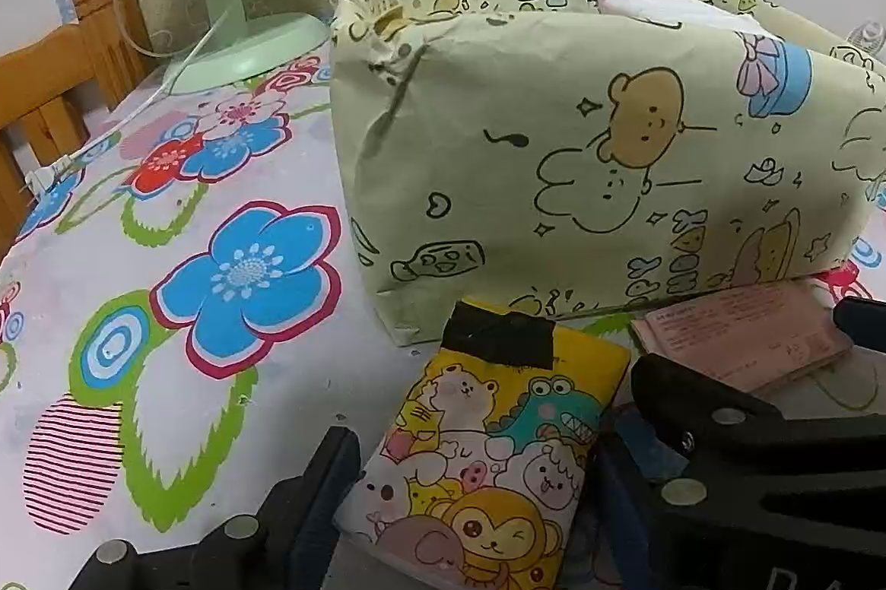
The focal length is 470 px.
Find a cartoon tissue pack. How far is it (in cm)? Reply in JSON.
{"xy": [466, 496], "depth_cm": 9.6}
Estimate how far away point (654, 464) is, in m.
0.121
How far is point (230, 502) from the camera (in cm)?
11.5
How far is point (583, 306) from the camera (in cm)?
14.3
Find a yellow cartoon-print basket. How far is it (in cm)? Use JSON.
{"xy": [542, 153], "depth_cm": 9.1}
